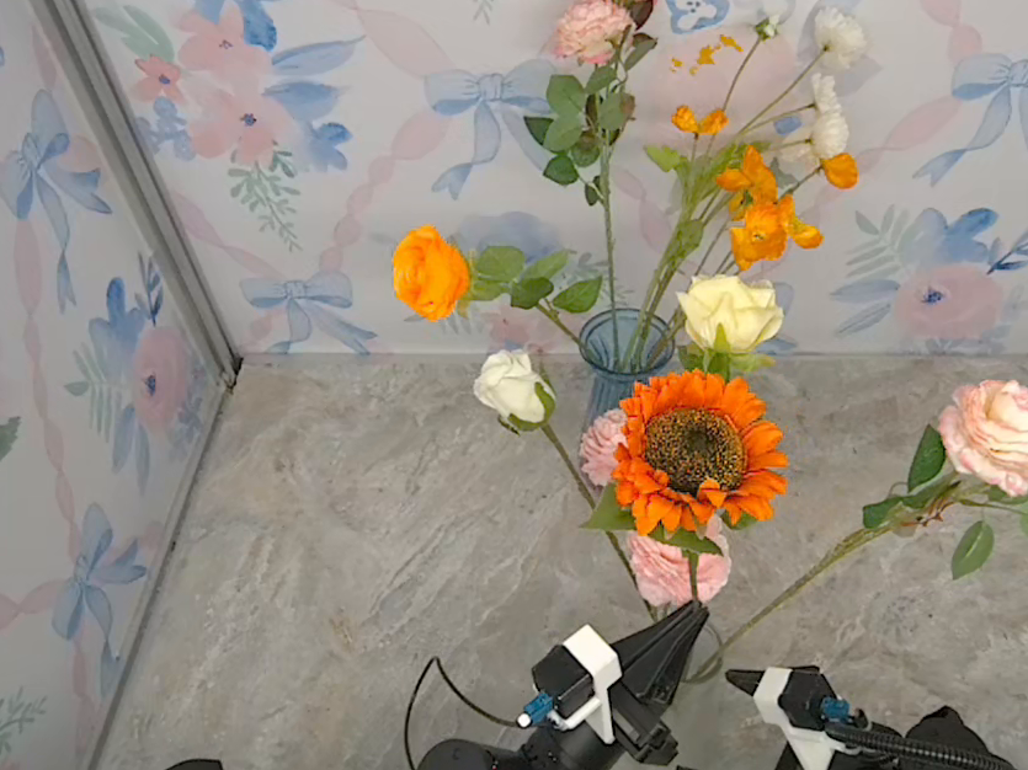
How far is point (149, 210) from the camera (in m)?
1.045
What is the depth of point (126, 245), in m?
1.051
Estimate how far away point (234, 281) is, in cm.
117.0
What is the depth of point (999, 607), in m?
1.008
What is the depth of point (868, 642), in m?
0.977
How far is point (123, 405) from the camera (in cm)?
103.5
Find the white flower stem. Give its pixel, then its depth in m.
(821, 126), 0.864 m
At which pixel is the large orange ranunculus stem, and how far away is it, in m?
(436, 281), 0.720 m
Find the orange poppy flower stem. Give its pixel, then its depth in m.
(765, 222), 0.834 m
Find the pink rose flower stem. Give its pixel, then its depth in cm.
(585, 112), 89.0 cm
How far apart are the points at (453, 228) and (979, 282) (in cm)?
66.6
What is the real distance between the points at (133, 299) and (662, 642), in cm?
78.6
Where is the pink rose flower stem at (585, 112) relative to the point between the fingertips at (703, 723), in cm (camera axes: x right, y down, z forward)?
-10.0, -55.0, 14.4
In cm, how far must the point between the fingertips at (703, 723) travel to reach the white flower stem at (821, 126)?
55.5
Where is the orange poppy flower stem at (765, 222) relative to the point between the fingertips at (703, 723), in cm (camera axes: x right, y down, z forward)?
6.5, -43.0, 8.8
